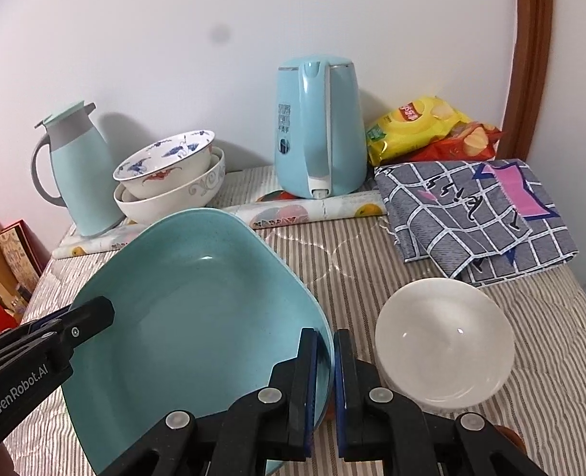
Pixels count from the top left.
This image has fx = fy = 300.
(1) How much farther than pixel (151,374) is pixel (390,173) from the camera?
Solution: 0.215 m
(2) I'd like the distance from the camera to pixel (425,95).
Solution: 0.483 m
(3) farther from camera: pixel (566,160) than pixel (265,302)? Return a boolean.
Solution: true
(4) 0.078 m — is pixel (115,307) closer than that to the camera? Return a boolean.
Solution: false
